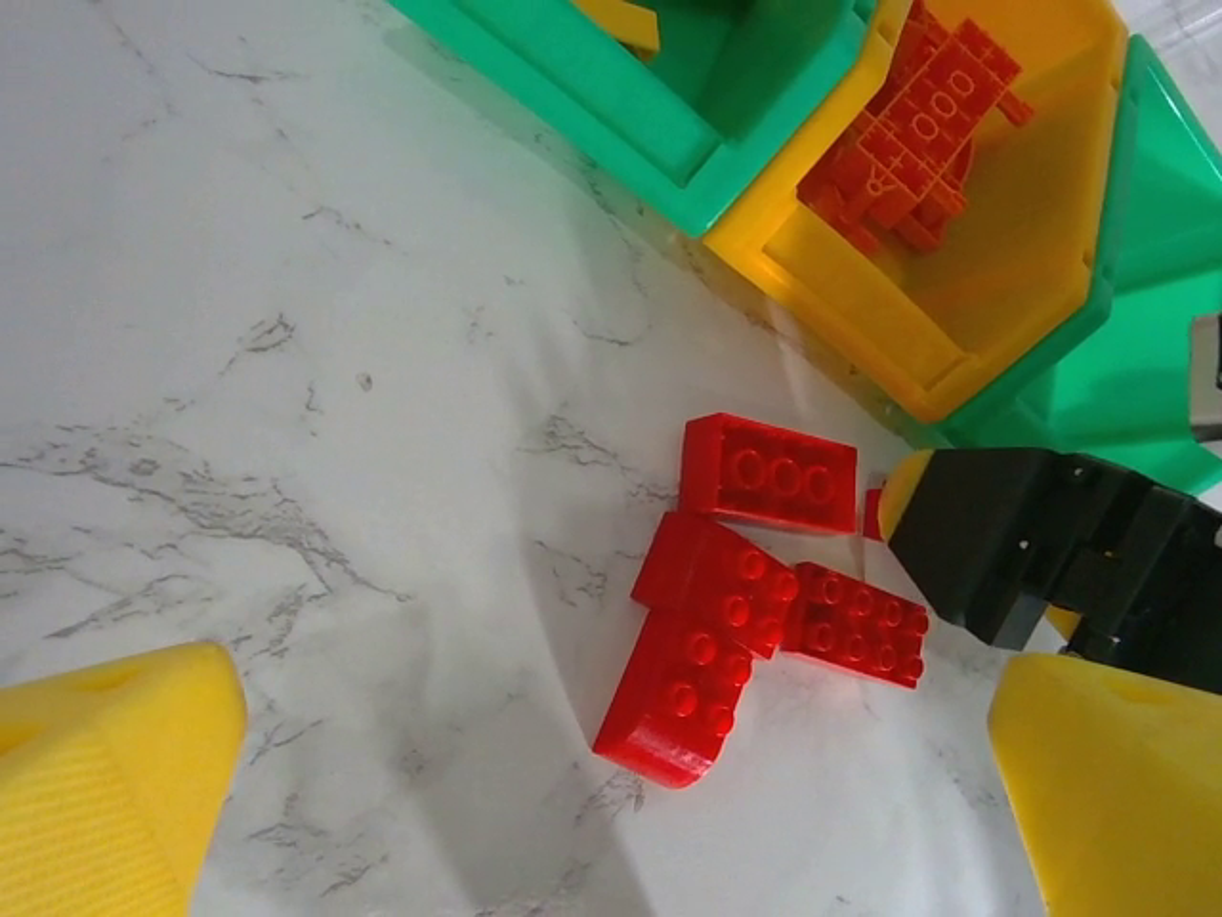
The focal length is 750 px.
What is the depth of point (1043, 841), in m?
0.09
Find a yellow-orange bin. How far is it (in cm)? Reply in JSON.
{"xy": [919, 344], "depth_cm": 26.4}
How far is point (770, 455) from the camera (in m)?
0.25
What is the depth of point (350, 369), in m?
0.20
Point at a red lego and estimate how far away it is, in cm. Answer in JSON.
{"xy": [749, 472], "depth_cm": 24.7}
